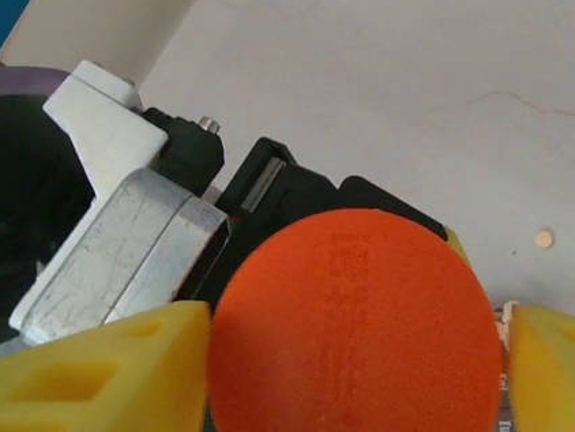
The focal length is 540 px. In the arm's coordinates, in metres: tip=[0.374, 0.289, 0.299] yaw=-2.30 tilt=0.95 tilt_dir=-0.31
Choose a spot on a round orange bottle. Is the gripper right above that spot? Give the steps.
Round orange bottle: at (350, 383)
Spot straight below the gripper: (362, 329)
Offset right in the image ≈ 0.004 m
Offset up in the image ≈ -0.009 m
Image right, in the arm's axes = (cos(yaw), sin(yaw)) = (cos(-2.30), sin(-2.30)) = (-0.666, -0.746)
Image up, in the arm's axes = (-sin(yaw), cos(yaw)) = (0.746, -0.666)
Move = offset right × image right + offset up × image up = 0.004 × (-0.666, -0.746) + (-0.009) × (0.746, -0.666) = (-0.009, 0.003) m
Target = tip + move = (0.374, 0.289) + (-0.009, 0.003) = (0.365, 0.292) m
Distance to move = √((-0.009)² + 0.003²) = 0.009 m
Lined up (within 0.02 m)? 0.009 < 0.02, so yes
